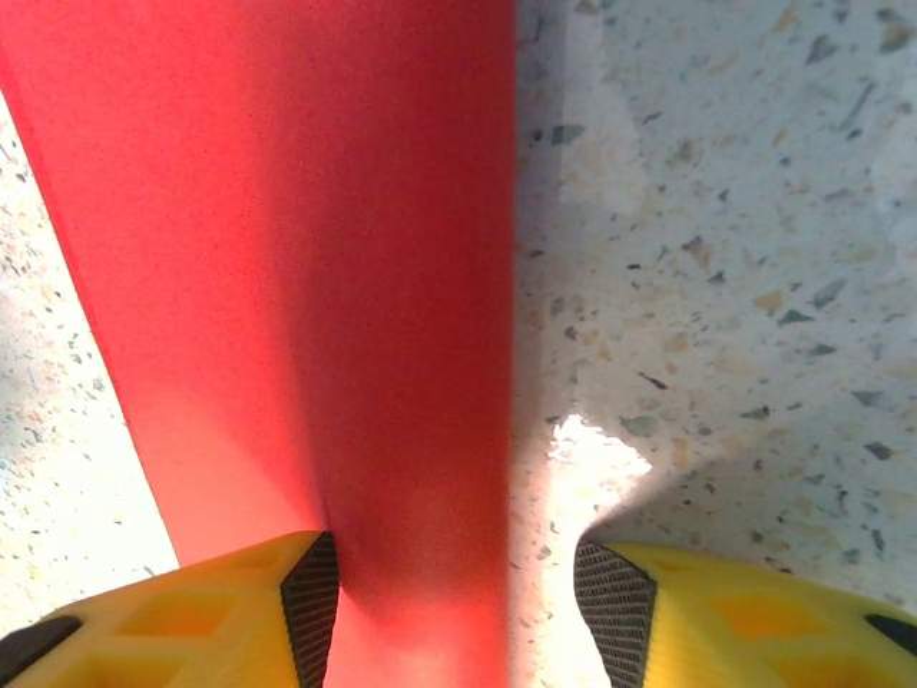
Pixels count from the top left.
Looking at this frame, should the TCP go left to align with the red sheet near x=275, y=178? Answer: Yep
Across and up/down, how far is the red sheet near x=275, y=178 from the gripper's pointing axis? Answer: To line the gripper up with the red sheet near x=275, y=178 in its own frame, it should move 2.7 centimetres to the left and 5.9 centimetres up.
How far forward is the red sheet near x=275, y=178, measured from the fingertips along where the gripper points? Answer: The gripper's remaining advance to be level with the red sheet near x=275, y=178 is 1.2 centimetres.
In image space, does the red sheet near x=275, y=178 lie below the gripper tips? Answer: Nope.
